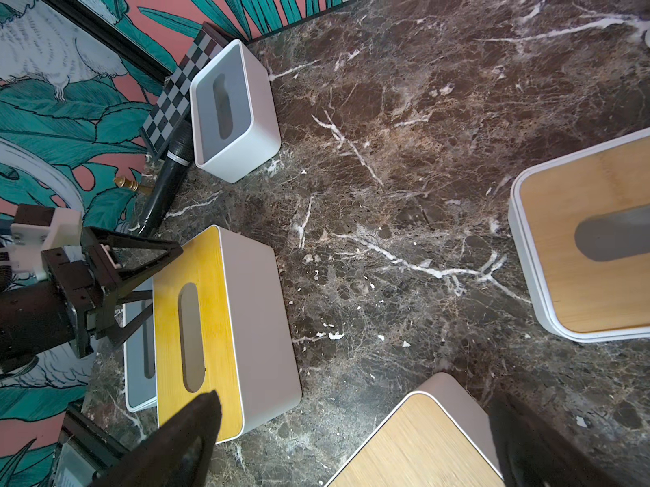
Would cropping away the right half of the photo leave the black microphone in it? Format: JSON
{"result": "yes"}

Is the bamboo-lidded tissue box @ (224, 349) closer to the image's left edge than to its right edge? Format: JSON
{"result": "yes"}

